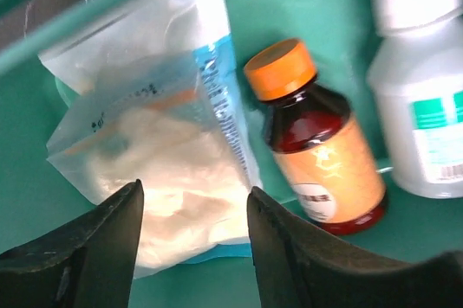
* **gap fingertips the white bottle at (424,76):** 4 inches
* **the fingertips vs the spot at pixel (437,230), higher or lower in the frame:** higher
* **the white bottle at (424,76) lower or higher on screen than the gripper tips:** higher
